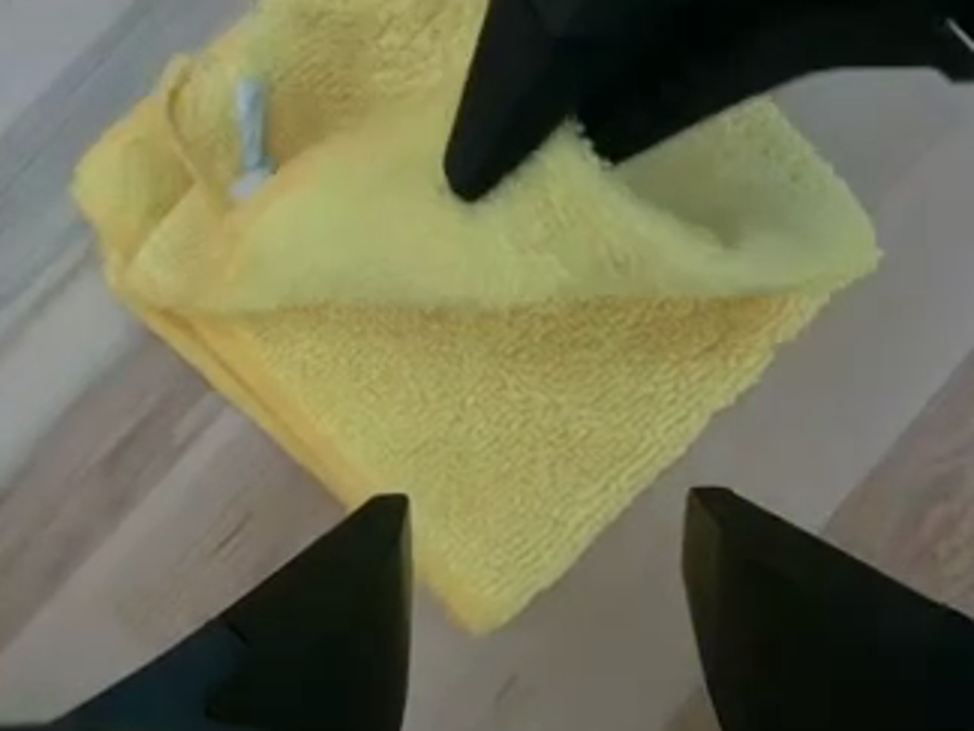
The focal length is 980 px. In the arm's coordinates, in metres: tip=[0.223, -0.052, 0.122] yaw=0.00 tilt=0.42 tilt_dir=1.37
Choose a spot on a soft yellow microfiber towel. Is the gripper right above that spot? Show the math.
Soft yellow microfiber towel: pixel (488, 353)
Where the gripper would land: (454, 478)
Offset right in the image ≈ 0.008 m
Offset up in the image ≈ 0.029 m
Image right, in the arm's axes = (cos(yaw), sin(yaw)) = (cos(0.00), sin(0.00)) = (1.000, 0.000)
Image up, in the arm's axes = (-sin(yaw), cos(yaw)) = (0.000, 1.000)
Move = offset right · image right + offset up · image up = 0.008 · (1.000, 0.000) + 0.029 · (0.000, 1.000) = (0.008, 0.029) m
Target = tip + move = (0.223, -0.052) + (0.008, 0.029) = (0.231, -0.023) m
Length of the move = √(0.008² + 0.029²) = 0.030 m
Lined up (within 0.02 m)? 0.030 ≥ 0.02, so no
